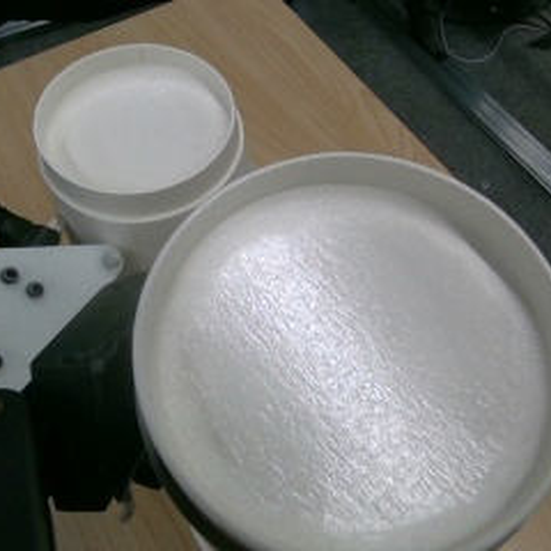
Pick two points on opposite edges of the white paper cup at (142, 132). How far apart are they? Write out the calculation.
Physical size ≈ 6.7 cm
Endpoints: (60, 211), (211, 67)
Apparent size = √((211 - 60)² + (211 - 67)²) = 209 px
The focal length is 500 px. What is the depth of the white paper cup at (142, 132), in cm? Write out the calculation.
Distance = focal length × physical size / apparent size = 500 × 6.7 / 209 = 16.0 cm
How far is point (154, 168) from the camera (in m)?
0.147
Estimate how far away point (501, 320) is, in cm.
7.9
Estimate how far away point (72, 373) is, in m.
0.066
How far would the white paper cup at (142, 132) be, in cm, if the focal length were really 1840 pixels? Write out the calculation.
Distance = focal length × physical size / apparent size = 1840 × 6.7 / 209 = 59.0 cm
